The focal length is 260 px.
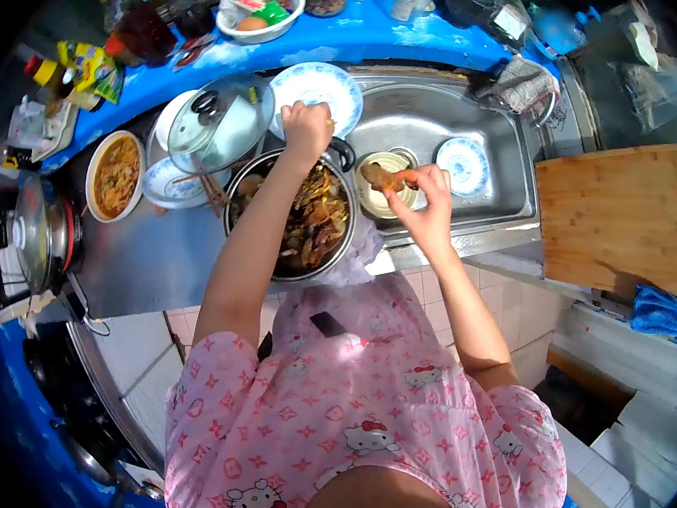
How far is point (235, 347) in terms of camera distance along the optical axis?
24.0cm

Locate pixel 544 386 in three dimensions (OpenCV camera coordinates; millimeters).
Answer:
(1877, 1211, 1573)

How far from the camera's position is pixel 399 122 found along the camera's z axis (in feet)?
2.331

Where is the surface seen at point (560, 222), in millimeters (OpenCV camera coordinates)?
(618, -95, 521)

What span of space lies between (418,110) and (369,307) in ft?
1.962

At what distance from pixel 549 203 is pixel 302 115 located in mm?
680

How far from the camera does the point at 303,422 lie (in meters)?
0.208

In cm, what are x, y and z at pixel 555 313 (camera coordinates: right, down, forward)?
(185.0, 50.0, 158.7)

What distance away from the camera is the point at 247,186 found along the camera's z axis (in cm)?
43.3

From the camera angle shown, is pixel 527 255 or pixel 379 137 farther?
pixel 527 255

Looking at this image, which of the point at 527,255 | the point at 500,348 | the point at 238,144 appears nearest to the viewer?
the point at 500,348

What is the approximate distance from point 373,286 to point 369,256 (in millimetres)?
73

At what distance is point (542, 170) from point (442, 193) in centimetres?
55.1

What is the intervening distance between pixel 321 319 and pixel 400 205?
24.0 cm

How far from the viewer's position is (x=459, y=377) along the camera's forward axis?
0.257 m

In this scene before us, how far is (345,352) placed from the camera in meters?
0.324

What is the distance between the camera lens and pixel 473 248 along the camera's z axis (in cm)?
60.2

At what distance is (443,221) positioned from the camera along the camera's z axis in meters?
0.312

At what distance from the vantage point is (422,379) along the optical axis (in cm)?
26.8

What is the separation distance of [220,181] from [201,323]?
31.8cm

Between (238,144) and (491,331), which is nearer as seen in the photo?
(491,331)

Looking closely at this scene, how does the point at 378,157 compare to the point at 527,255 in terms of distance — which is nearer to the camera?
the point at 378,157

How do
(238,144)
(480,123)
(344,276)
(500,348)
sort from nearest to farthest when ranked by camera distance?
(500,348), (238,144), (344,276), (480,123)
